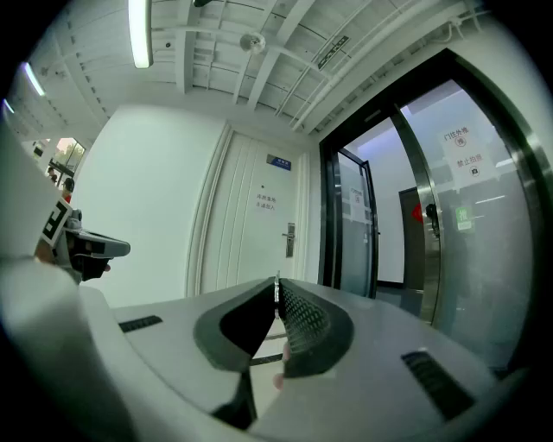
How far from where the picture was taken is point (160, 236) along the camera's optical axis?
0.769 metres

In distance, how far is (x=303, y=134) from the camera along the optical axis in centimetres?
152.9

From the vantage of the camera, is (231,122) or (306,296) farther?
(231,122)

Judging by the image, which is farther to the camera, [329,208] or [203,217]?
[329,208]

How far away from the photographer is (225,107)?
1131 mm

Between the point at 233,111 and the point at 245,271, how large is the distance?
1639 millimetres

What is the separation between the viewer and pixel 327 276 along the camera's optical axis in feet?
3.976

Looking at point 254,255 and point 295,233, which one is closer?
point 254,255

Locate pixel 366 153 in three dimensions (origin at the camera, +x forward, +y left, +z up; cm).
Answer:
(328.9, -271.6, 197.9)

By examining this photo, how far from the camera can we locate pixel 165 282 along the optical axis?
72.5 cm

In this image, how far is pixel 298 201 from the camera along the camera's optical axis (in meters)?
1.324

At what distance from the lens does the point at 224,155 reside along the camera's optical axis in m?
1.071

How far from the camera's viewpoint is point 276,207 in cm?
122.3

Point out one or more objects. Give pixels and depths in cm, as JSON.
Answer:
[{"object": "key", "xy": [276, 287], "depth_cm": 9.9}]

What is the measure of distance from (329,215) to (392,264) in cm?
266.8

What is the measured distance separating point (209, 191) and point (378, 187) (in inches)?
151.84

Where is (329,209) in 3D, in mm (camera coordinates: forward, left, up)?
(1345, -558, 93)

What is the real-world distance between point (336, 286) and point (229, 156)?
1613mm
